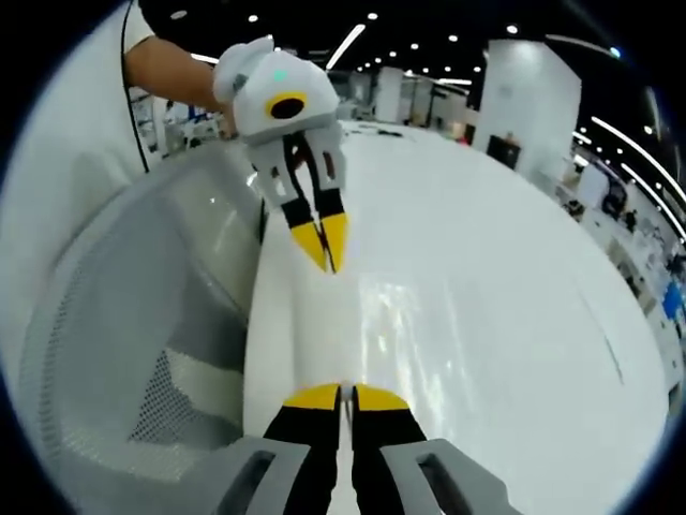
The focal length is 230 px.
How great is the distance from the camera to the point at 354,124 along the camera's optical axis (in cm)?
116.8

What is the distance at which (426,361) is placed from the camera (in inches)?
7.59

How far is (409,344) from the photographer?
0.205m

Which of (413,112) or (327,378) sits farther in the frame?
(413,112)

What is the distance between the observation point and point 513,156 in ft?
5.222

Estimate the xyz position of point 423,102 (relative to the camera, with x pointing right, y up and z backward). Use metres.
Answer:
(1.755, 3.723, -3.727)

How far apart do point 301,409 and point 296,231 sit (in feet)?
0.462

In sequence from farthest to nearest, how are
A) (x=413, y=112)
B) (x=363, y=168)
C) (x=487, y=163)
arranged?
(x=413, y=112)
(x=487, y=163)
(x=363, y=168)

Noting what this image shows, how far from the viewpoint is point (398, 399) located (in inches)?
3.47

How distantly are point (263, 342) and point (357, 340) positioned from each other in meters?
0.089

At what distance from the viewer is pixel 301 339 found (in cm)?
20.4

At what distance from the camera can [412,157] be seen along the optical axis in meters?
0.692

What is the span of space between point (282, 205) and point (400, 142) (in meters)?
0.931

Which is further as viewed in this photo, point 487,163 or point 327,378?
point 487,163

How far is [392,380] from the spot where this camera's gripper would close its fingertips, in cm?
7.2

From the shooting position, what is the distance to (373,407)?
84 mm

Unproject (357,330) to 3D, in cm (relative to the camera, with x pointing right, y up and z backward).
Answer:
(1.3, -5.7, -21.4)

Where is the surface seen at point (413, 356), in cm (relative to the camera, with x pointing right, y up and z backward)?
(6.5, -7.9, -19.6)

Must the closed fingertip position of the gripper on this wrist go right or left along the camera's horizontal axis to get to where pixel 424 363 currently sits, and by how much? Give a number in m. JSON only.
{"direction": "right", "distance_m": 0.065}

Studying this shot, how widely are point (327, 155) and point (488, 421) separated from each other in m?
0.280

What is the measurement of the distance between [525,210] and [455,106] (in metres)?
4.735

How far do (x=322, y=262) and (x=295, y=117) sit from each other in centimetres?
12.1

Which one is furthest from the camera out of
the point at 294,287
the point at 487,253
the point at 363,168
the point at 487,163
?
the point at 487,163

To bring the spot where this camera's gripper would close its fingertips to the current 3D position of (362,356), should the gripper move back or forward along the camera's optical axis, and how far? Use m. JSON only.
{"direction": "forward", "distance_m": 0.067}

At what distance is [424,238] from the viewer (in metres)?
0.334

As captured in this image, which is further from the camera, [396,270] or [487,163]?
[487,163]

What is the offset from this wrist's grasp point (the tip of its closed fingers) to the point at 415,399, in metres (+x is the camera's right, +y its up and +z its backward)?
(0.050, -0.054, -0.038)
